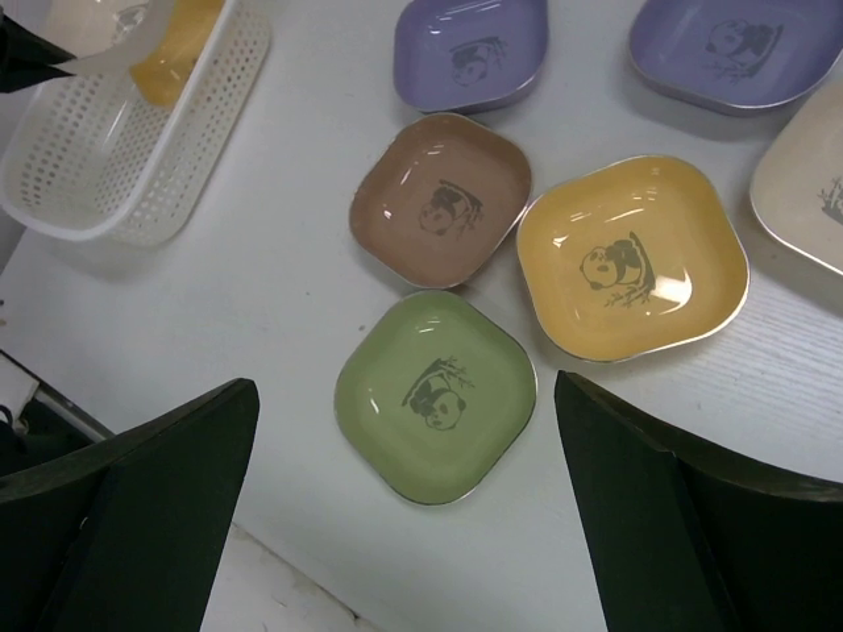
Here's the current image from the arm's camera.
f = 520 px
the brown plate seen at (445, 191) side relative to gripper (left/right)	Right.
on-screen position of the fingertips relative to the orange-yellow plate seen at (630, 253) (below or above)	Below.
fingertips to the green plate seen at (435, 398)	11 inches.
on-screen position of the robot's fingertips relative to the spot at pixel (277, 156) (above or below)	Below.
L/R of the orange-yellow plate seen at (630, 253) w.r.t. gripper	Right.
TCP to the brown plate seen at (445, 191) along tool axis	12 inches.
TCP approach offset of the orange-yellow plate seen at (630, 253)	8 inches.
